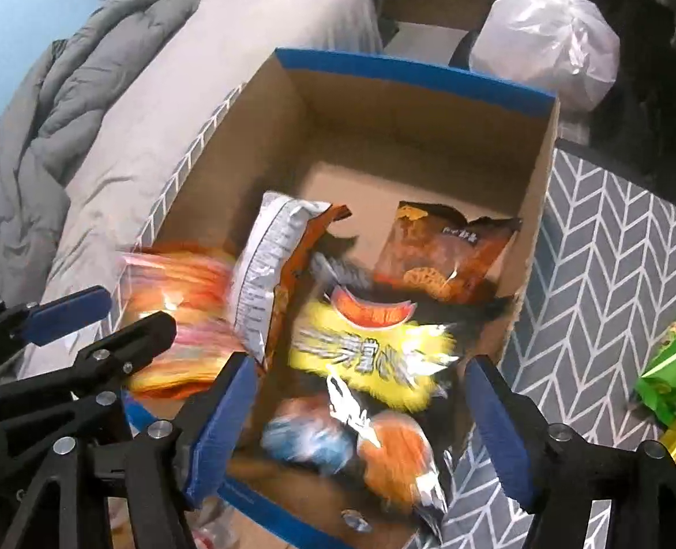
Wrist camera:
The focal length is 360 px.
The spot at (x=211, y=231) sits 268 millimeters from the camera.
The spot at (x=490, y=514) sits 205 millimeters from the camera.
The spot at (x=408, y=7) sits 1149 millimeters from the camera.
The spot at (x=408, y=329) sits 180 millimeters from the camera.
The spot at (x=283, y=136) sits 299 millimeters from the camera.
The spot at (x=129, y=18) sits 852 millimeters from the camera.
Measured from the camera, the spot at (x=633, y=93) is 453 millimeters away.
